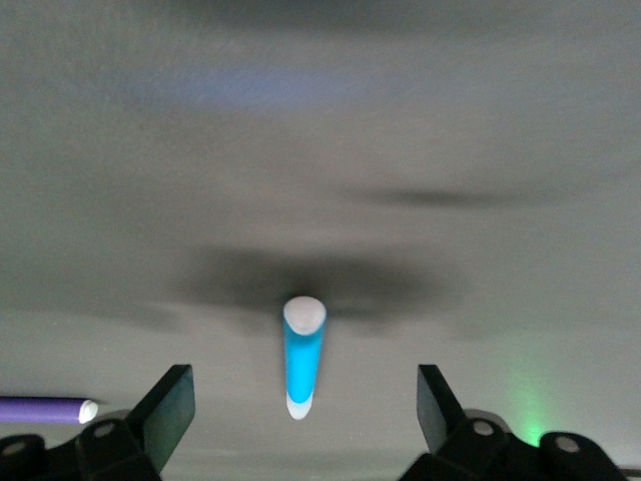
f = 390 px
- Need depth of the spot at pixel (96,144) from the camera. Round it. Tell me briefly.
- Estimated at 4 inches.
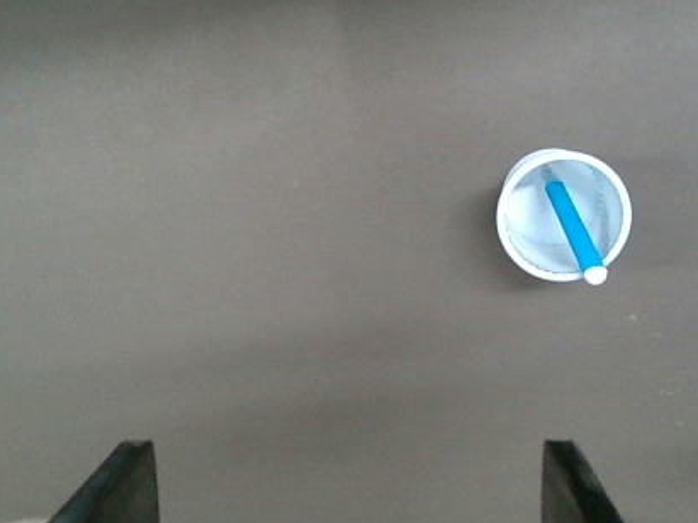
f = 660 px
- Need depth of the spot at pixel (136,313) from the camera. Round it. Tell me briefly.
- Estimated at 25 inches.
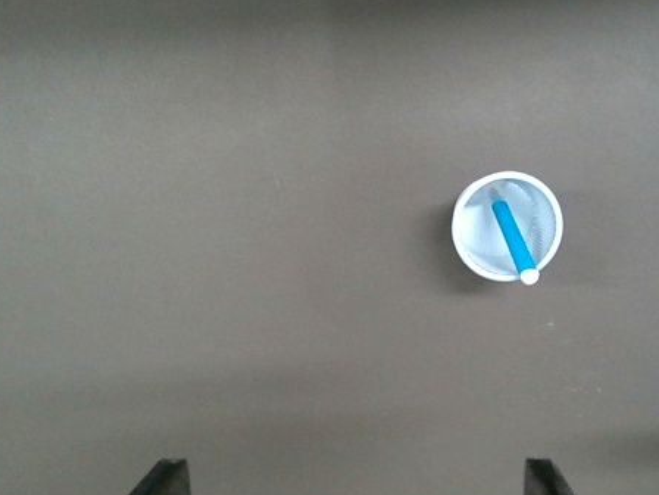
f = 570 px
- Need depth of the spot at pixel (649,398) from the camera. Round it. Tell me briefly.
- Estimated at 21 inches.
